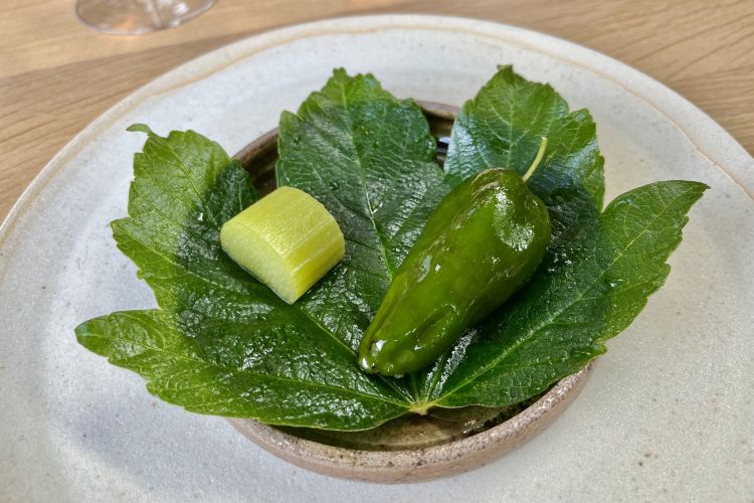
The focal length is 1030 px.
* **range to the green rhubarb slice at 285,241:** 0.255 m
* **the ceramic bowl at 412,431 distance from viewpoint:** 0.254 m
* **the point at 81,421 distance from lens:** 0.270 m
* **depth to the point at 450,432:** 0.253 m
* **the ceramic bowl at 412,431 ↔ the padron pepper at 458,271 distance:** 0.043 m
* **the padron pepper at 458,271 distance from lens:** 0.242 m
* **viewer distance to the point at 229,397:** 0.237 m
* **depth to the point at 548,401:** 0.239 m
